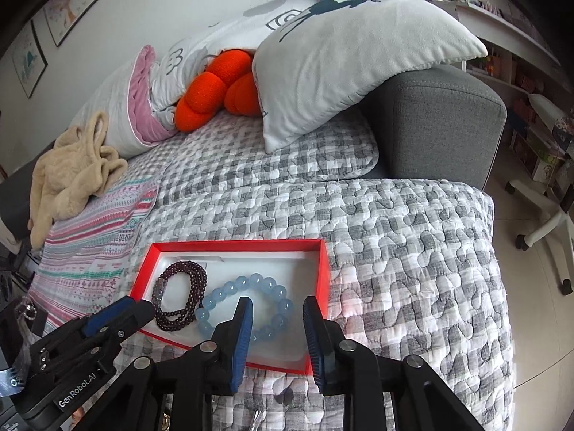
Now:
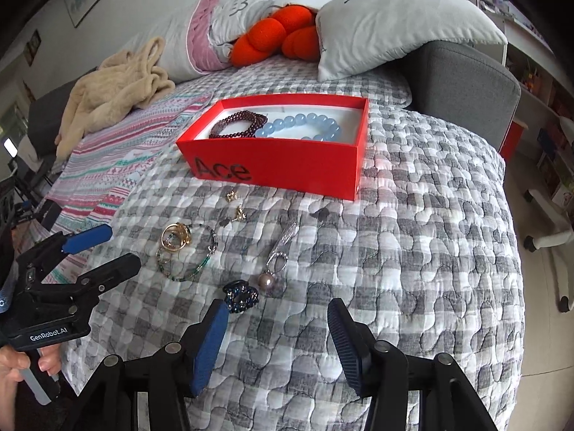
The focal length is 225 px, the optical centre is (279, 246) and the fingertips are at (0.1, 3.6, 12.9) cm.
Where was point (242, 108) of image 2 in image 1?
[179, 255]
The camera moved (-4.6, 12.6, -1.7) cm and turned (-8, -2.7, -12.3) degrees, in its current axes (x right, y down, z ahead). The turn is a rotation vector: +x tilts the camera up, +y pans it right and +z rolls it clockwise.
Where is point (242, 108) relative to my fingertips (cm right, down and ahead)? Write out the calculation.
Same point in image 1: (179, 255)
Lens distortion: too large to triangulate
Estimated depth: about 23.4 cm
Right of the camera: about -4.4 cm
Down from the camera: about -16.9 cm
Offset = (right, down, depth) - fingertips = (-4.4, -16.9, 23.4) - (0.1, 3.6, 12.9) = (-4.5, -20.5, 10.5) cm
Would the fingertips close on that exact spot? no
